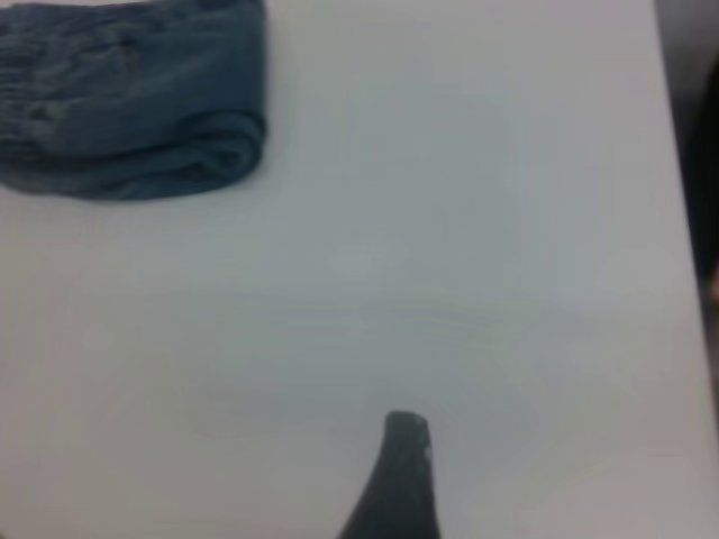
the pants at column 135, row 100 distance from lens: 53 cm.
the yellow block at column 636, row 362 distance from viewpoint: Not visible.
